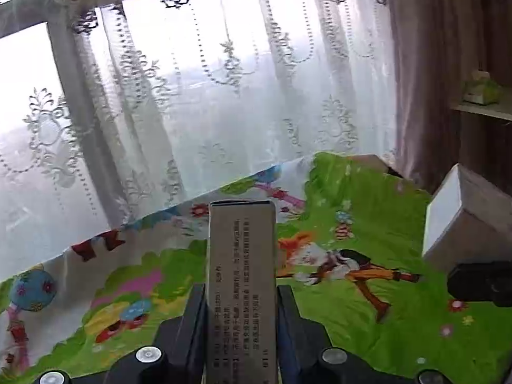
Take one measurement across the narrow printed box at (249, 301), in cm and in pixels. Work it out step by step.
True size ≈ 2.3 cm
Edges: (207, 301), (276, 301)
Apparent size = 276 - 207 = 69 px
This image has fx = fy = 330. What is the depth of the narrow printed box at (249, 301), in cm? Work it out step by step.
Distance from the camera = focal length · true size / apparent size = 330 · 2.3 / 69 = 11.0 cm
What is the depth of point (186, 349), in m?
0.084
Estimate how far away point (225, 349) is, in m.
0.097
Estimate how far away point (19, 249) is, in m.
0.571
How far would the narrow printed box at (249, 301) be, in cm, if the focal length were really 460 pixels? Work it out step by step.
Distance from the camera = focal length · true size / apparent size = 460 · 2.3 / 69 = 15.3 cm
